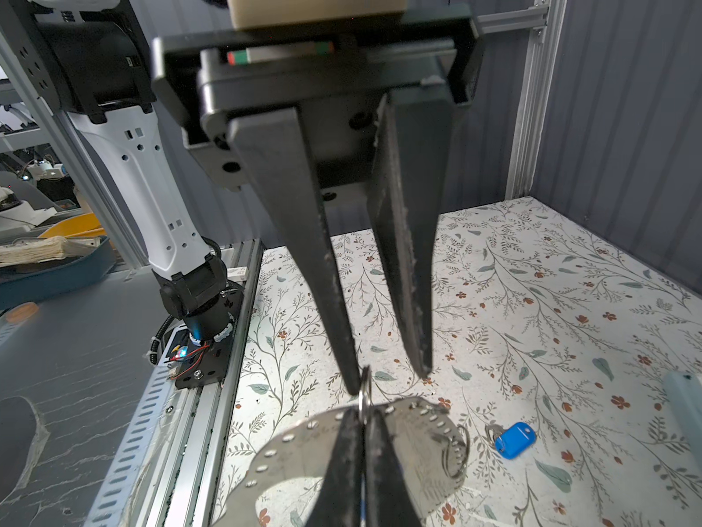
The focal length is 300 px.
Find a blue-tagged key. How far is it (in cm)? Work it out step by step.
Location: (516, 440)
Opposite edges: (499, 453), (531, 427)
Apparent size = sqrt((531 - 499)**2 + (453 - 427)**2) = 41 px
Physical size ~ 4.6 cm
Distance = focal length * physical size / apparent size = 300 * 4.6 / 41 = 33.7 cm
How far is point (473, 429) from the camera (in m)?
0.34
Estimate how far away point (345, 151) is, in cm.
10.9
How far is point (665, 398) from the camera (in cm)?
34.2
